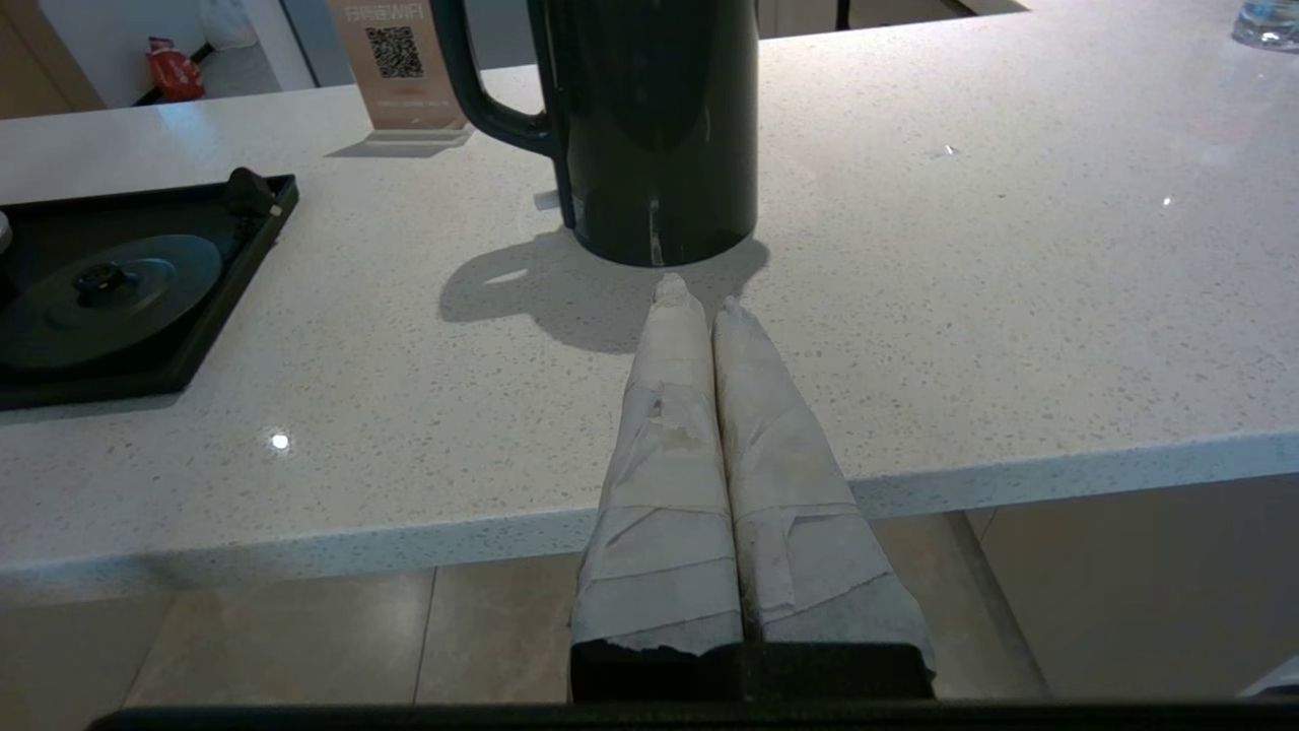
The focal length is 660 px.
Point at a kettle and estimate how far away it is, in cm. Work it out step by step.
Position in the image: (660, 133)
Edges: (484, 133), (757, 133)
Apparent size = 757 − 484 = 273 px
Physical size ≈ 17.3 cm
Distance = focal length × physical size ÷ apparent size = 660 × 17.3 ÷ 273 = 41.8 cm
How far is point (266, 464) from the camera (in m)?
0.347
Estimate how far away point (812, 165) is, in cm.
52.6
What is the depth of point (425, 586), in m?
1.206
